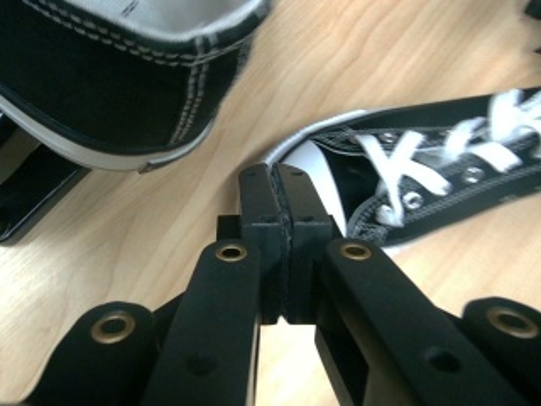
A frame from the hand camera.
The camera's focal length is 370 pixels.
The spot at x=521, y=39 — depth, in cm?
approx. 29.9 centimeters

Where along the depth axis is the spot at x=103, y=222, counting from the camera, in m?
approx. 0.220 meters

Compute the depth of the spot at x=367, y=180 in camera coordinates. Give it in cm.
approx. 20.2 centimeters

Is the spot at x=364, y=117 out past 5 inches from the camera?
yep

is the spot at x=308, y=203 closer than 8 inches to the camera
yep

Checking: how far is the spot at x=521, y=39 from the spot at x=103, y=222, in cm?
approx. 33.8 centimeters

